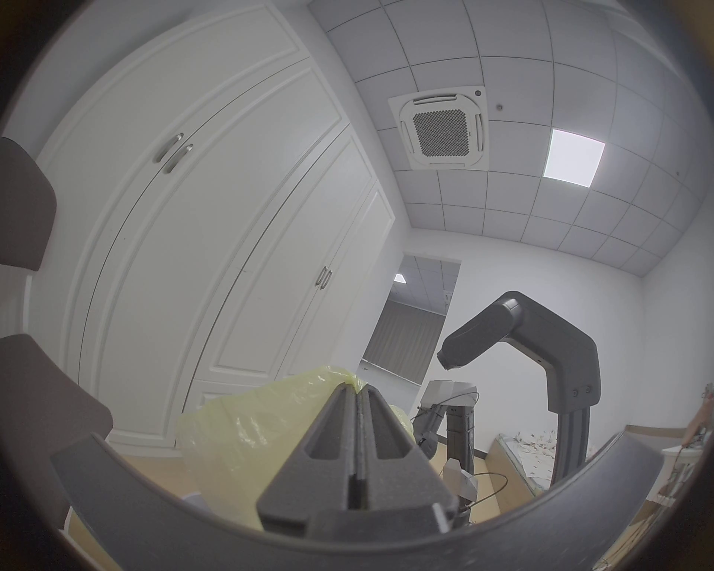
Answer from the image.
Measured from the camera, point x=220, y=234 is 0.527 m away.
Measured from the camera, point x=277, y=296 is 0.771 m away.
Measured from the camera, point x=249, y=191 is 0.566 m away.
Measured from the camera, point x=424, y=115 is 1.348 m away.
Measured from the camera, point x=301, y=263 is 0.837 m away.
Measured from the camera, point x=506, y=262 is 2.301 m away.
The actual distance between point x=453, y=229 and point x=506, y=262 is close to 0.978 m.
